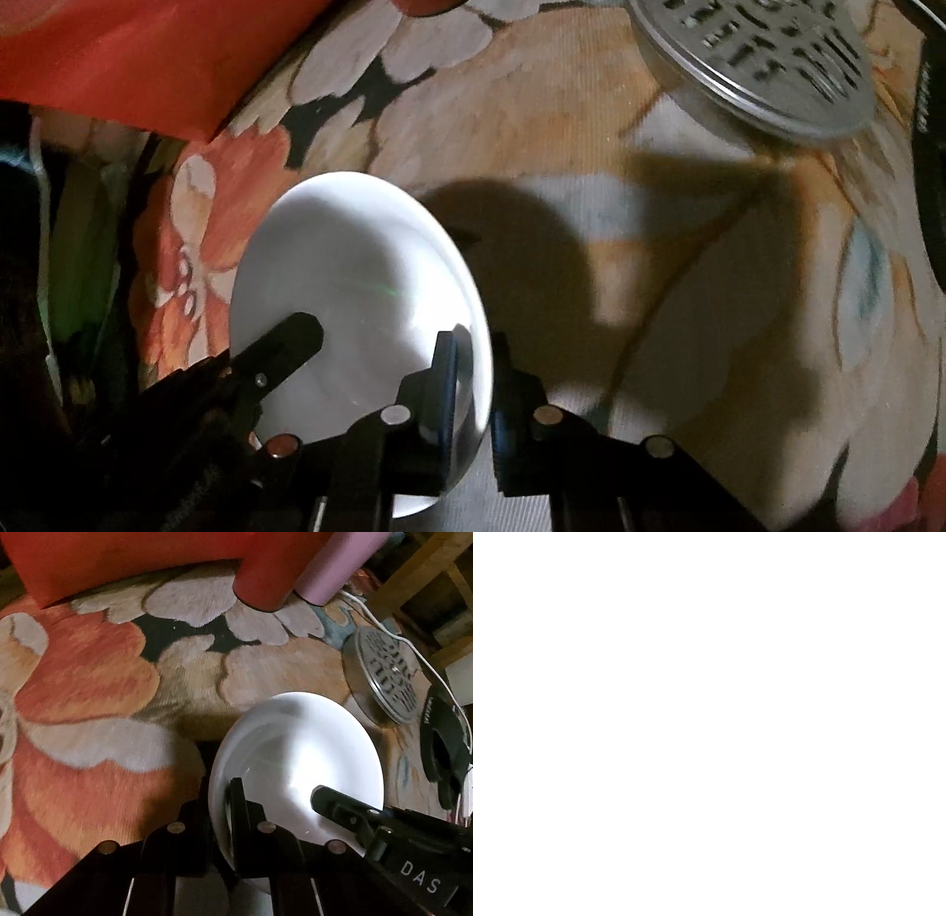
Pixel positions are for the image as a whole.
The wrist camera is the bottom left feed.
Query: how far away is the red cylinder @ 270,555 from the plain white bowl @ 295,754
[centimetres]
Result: 17.6
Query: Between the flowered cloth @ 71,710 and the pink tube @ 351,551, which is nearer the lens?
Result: flowered cloth
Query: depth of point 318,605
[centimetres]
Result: 26.9
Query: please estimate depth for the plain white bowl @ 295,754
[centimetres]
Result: 14.1
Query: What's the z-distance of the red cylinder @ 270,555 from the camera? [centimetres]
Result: 16.5
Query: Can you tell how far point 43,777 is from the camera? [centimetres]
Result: 11.9
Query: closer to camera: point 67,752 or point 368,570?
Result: point 67,752
